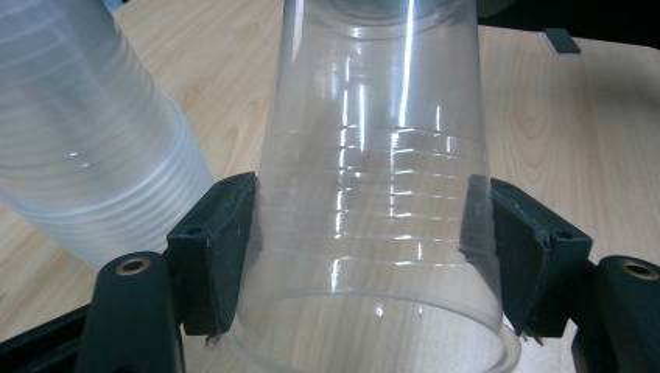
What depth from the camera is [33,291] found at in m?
0.19

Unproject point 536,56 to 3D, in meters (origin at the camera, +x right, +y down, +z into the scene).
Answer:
(0.197, -0.125, 0.321)

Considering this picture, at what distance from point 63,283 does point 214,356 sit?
0.349 ft

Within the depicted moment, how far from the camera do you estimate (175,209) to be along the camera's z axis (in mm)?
139

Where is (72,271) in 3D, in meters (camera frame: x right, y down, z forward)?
(-0.155, 0.051, 0.202)

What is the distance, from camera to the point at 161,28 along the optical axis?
0.38m

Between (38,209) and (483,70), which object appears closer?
(38,209)

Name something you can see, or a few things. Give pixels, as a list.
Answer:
- thin clear cup [374,193]

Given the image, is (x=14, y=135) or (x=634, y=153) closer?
(x=14, y=135)

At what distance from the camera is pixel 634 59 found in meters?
0.31

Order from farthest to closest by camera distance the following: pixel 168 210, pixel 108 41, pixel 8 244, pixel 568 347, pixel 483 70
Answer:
pixel 483 70 → pixel 8 244 → pixel 568 347 → pixel 168 210 → pixel 108 41

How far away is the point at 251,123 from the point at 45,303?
0.576 feet

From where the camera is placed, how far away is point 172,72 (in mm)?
328

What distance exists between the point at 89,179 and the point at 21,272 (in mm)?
150

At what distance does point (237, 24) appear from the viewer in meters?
0.38

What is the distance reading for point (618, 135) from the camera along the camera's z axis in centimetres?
25.3

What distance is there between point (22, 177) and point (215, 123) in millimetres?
181

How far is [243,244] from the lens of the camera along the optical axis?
0.09 meters
